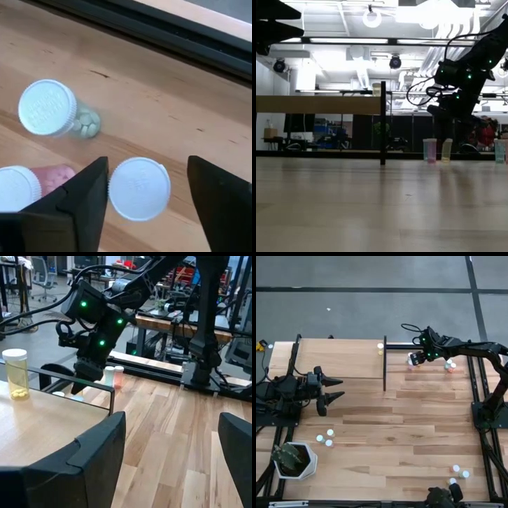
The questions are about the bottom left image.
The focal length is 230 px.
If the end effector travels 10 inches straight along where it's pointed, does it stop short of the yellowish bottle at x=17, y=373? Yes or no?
No.
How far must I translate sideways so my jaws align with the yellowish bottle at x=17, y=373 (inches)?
left 7.3
